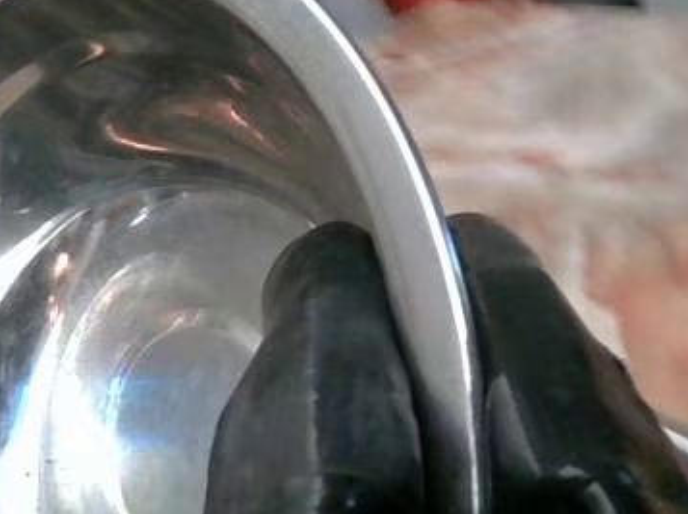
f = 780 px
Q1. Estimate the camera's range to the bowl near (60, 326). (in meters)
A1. around 0.146 m

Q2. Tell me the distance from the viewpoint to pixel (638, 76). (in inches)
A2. around 20.3 in

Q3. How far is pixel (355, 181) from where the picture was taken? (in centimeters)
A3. around 7.2 cm

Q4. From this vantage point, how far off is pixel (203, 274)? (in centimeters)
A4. around 13.3 cm

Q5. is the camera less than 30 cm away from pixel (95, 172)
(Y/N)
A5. Y

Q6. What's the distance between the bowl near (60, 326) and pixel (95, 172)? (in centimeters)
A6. around 3.1 cm

